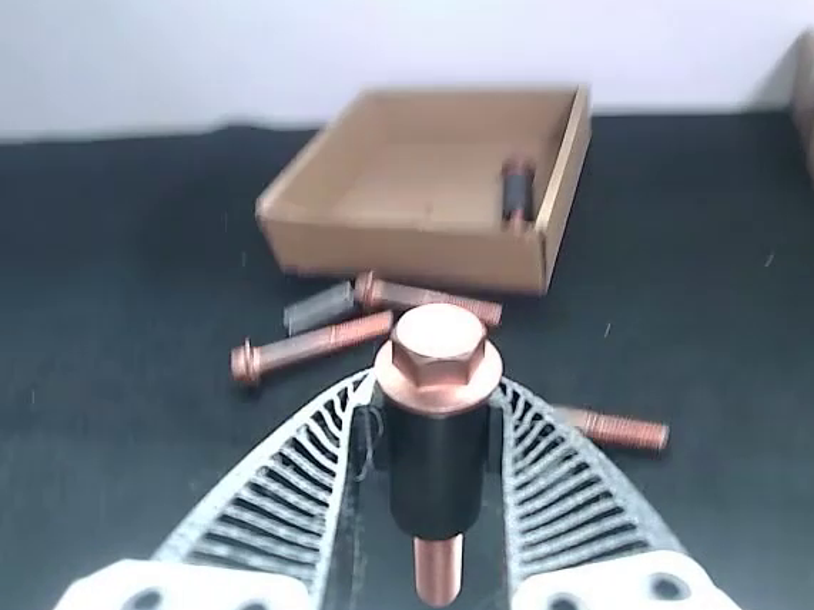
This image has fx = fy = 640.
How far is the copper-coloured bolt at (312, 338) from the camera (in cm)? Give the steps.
Real span ~ 7.6 cm
Endpoints: (231, 369), (387, 310)
Span in the image = sqrt((387 - 231)**2 + (369 - 310)**2) = 167 px
Distance from the camera = focal length * real span / span in the image = 640 * 7.6 / 167 = 29.1 cm
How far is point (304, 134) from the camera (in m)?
0.488
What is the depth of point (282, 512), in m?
0.091
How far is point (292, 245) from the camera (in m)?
0.341
